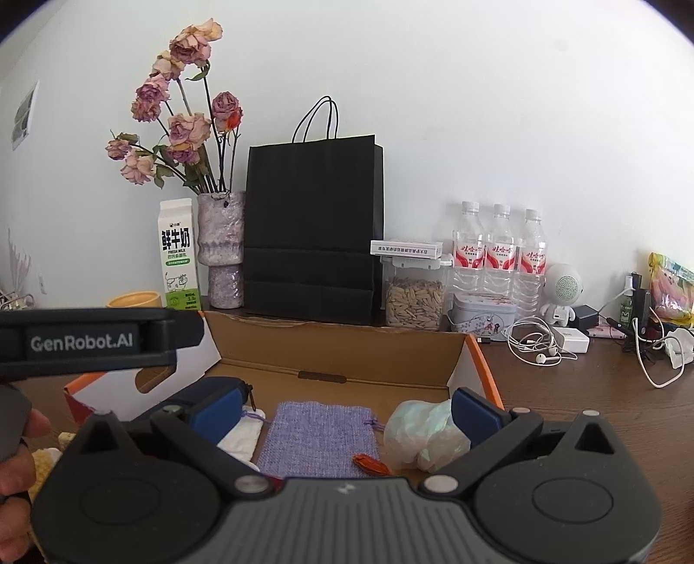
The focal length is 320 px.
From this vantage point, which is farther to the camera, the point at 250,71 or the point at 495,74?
the point at 250,71

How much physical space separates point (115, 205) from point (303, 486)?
3.582 ft

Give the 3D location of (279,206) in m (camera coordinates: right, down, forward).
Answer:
(-0.126, -0.193, 0.555)

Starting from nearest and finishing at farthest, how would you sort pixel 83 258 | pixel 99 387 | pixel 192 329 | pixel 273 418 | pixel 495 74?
pixel 192 329
pixel 99 387
pixel 273 418
pixel 495 74
pixel 83 258

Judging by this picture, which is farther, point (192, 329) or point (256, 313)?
point (256, 313)

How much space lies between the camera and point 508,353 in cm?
45.0

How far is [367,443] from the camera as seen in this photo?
0.845 ft

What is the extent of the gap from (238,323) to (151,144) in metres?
0.711

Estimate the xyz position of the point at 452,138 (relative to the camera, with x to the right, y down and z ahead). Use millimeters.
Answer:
(201, -339, 536)

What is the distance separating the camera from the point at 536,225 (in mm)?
516

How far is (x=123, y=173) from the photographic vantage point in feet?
1.531

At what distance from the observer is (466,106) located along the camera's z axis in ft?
1.669

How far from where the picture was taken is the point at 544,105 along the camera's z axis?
0.460 m

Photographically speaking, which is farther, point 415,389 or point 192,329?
point 415,389

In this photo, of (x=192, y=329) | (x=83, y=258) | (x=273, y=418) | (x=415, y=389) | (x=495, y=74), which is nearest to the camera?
(x=192, y=329)

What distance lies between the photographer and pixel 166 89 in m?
0.400

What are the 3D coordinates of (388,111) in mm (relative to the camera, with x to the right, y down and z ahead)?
(81, -402, 549)

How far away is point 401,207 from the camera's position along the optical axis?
1.981 ft

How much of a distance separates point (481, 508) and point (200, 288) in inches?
29.20

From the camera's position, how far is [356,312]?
56.3 cm

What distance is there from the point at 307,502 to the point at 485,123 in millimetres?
670

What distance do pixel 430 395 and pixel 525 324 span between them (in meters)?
0.309

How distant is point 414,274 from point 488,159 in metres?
0.288
